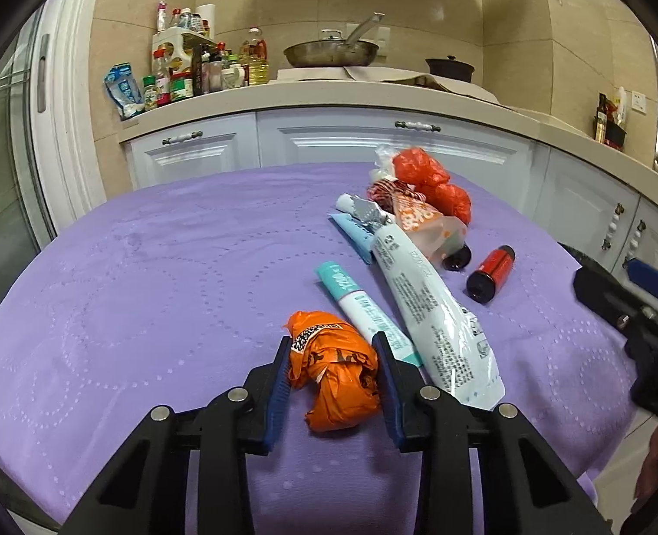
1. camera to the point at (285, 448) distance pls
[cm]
Roughly 9.3 cm
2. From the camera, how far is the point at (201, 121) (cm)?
Roughly 54.3 cm
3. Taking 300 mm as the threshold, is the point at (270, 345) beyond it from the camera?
No
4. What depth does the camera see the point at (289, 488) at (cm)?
Roughly 7.8 cm
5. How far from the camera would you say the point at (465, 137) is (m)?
Roughly 0.586 m
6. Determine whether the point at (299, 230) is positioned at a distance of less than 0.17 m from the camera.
No
